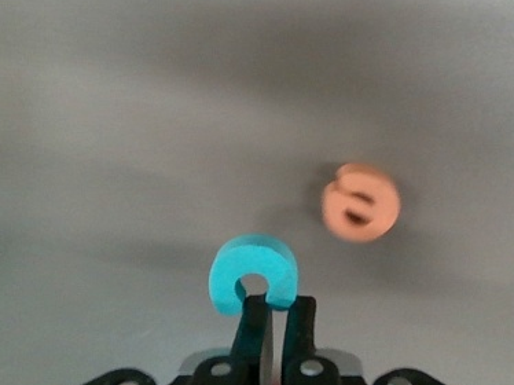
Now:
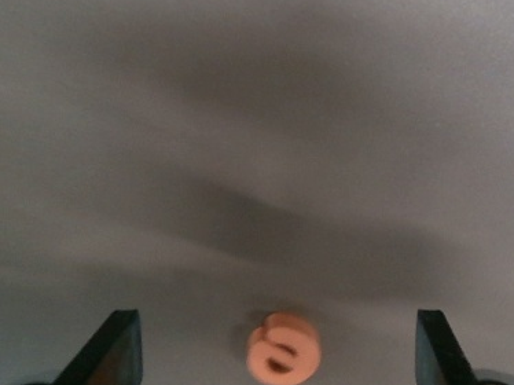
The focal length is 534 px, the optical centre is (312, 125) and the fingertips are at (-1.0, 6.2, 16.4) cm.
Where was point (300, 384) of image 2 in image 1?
[383, 239]
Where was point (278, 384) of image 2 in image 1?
[360, 237]
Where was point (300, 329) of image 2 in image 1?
[375, 174]
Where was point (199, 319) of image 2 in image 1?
[270, 180]
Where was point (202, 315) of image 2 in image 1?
[272, 175]
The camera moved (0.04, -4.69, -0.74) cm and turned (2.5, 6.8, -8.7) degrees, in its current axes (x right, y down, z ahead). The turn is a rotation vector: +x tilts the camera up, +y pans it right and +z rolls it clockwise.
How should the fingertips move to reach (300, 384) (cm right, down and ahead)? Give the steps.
In image 1: (383, 239)
Lens distortion: small
Without the rotation = (383, 239) rotated by (-2.5, -6.8, 8.7) degrees = (300, 267)
Disparity in y = 267 - 384 = -117 px
Pixels from centre = 267 - 125 = 142 px
Depth = (focal length · move down - pixels from centre · move ahead) / disparity = (534 · (-4.69) - 142 · (-0.74)) / (-117) = (-2504.46 - (-105.08)) / (-117) = -2399.38 / (-117) = 20.5 cm
Right of the camera = (x - centre x) · depth / focal length = (300 - 312) · 20.5 / 534 = -0.5 cm
Down from the camera = (y - centre y) · depth / focal length = (384 - 125) · 20.5 / 534 = 9.9 cm
Offset = (right, down, depth) - fingertips = (-0.5, 9.9, 20.5) - (-1.0, 6.2, 16.4) = (0.5, 3.7, 4.1) cm
Between the fingers? no
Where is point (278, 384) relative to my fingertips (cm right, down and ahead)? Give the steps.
In image 1: (360, 237)
Lens distortion: small
Without the rotation = (360, 237) rotated by (-2.5, -6.8, 8.7) degrees = (277, 263)
Disparity in y = 263 - 384 = -121 px
Pixels from centre = 263 - 125 = 138 px
Depth = (focal length · move down - pixels from centre · move ahead) / disparity = (534 · (-4.69) - 138 · (-0.74)) / (-121) = (-2504.46 - (-102.12)) / (-121) = -2402.34 / (-121) = 19.9 cm
Right of the camera = (x - centre x) · depth / focal length = (278 - 312) · 19.9 / 534 = -1.3 cm
Down from the camera = (y - centre y) · depth / focal length = (384 - 125) · 19.9 / 534 = 9.7 cm
Offset = (right, down, depth) - fingertips = (-1.3, 9.7, 19.9) - (-1.0, 6.2, 16.4) = (-0.3, 3.5, 3.5) cm
Between the fingers? no
